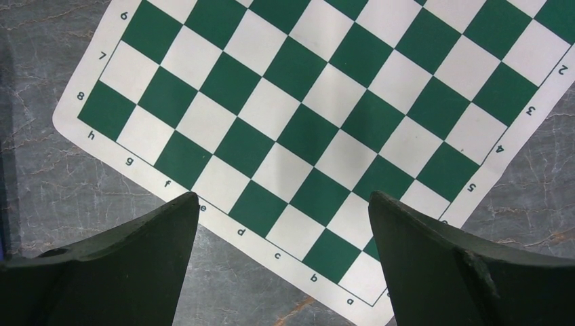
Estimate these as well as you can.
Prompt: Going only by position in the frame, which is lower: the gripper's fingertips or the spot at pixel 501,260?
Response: The spot at pixel 501,260.

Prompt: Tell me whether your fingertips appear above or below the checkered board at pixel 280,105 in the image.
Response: Below.

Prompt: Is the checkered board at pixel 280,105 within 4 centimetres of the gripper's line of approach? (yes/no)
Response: Yes.

